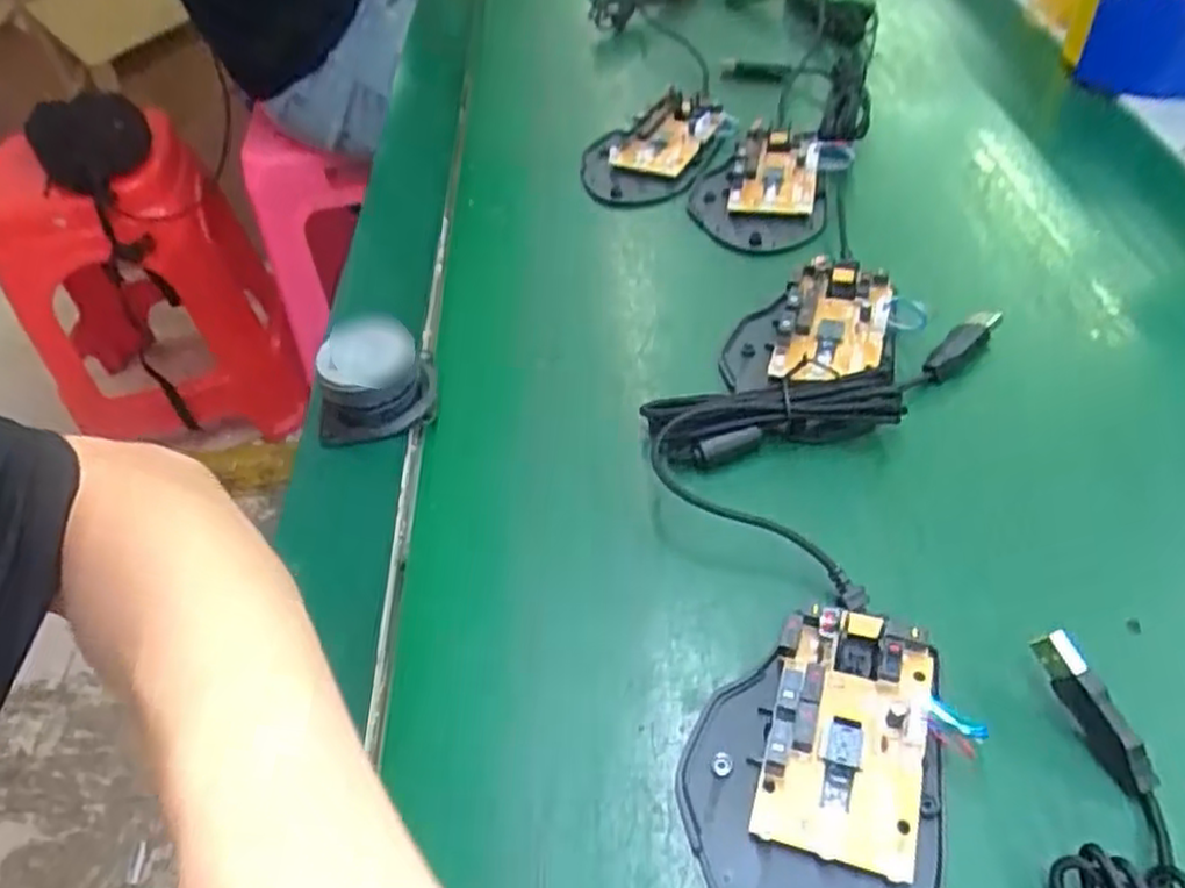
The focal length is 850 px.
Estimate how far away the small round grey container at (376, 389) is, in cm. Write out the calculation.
Endpoints: (376, 314), (376, 441)
Actual size ≈ 5.4 cm
Apparent size = 441 - 314 = 127 px
Distance from the camera = focal length * actual size / apparent size = 850 * 5.4 / 127 = 36.1 cm
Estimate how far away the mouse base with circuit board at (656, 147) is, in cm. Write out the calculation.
Endpoints: (592, 199), (723, 107)
Actual size ≈ 9.2 cm
Apparent size = sqrt((723 - 592)^2 + (199 - 107)^2) = 160 px
Distance from the camera = focal length * actual size / apparent size = 850 * 9.2 / 160 = 48.9 cm
